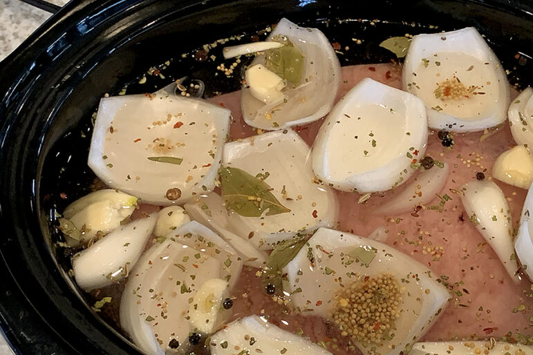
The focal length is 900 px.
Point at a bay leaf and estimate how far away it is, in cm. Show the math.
Location: (247, 194)
Endpoints: (218, 174), (284, 213)
Span in pixels = √((284 − 218)² + (213 − 174)²) = 77 px
Actual span ≈ 3.3 cm
Distance from the camera = focal length × actual span / span in pixels = 900 × 3.3 / 77 = 38.6 cm
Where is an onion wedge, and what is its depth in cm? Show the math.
Location: (357, 272)
Endpoints: (294, 258), (434, 319)
Span in pixels = √((434 − 294)² + (319 − 258)²) = 153 px
Actual span ≈ 6.2 cm
Distance from the camera = focal length × actual span / span in pixels = 900 × 6.2 / 153 = 36.5 cm
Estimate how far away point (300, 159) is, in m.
0.397
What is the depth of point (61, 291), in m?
0.341
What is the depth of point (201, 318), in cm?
36.3
